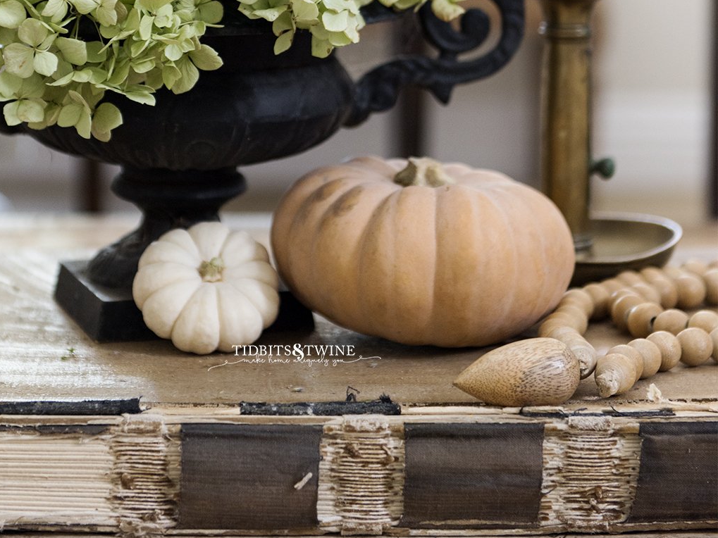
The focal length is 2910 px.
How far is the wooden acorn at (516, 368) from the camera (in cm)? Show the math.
Endpoints: (453, 382), (580, 374)
Real size ≈ 6.1 cm
Size in pixels = sqrt((580 - 453)^2 + (382 - 374)^2) = 127 px
Depth = focal length * real size / size in pixels = 2910 * 6.1 / 127 = 139.8 cm
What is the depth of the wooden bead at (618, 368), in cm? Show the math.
Endpoints: (619, 345), (618, 394)
Real size ≈ 2.4 cm
Size in pixels = sqrt((619 - 618)^2 + (394 - 345)^2) = 49 px
Depth = focal length * real size / size in pixels = 2910 * 2.4 / 49 = 142.5 cm
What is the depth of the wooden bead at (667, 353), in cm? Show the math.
Endpoints: (655, 331), (670, 369)
Real size ≈ 2.1 cm
Size in pixels = sqrt((670 - 655)^2 + (369 - 331)^2) = 41 px
Depth = focal length * real size / size in pixels = 2910 * 2.1 / 41 = 149.0 cm
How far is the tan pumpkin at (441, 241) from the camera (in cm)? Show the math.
Endpoints: (272, 224), (571, 279)
Real size ≈ 15.2 cm
Size in pixels = sqrt((571 - 272)^2 + (279 - 224)^2) = 304 px
Depth = focal length * real size / size in pixels = 2910 * 15.2 / 304 = 145.5 cm
